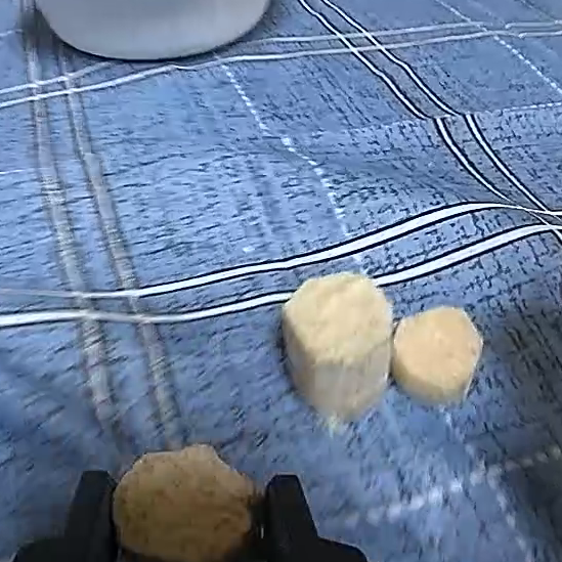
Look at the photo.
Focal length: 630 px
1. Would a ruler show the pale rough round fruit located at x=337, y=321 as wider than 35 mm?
No.
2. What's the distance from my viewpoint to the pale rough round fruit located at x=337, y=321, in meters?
0.15
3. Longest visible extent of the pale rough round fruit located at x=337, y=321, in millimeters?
36
